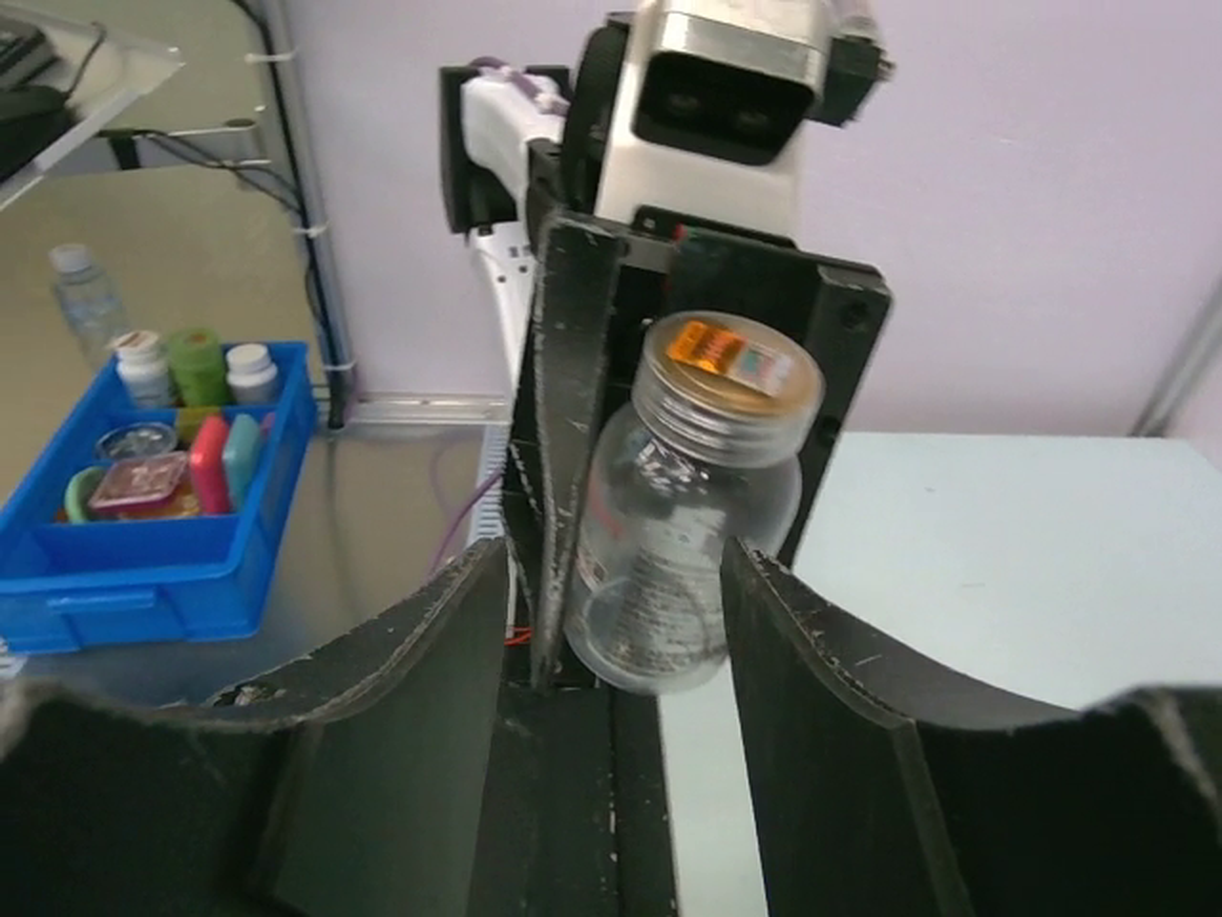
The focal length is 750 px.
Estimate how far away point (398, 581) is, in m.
0.682
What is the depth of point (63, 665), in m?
0.585
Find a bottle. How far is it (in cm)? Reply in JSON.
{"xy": [694, 469], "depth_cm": 16.1}
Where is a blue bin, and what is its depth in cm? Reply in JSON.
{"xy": [96, 583], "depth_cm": 54.5}
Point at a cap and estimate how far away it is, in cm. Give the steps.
Position in the image: (728, 390)
Opposite edges: (640, 365), (816, 416)
Span in pixels = sqrt((816 - 640)^2 + (416 - 365)^2) = 183 px
Actual span ≈ 3.9 cm
Distance = focal length * actual span / span in pixels = 750 * 3.9 / 183 = 16.0 cm
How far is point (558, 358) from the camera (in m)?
0.199
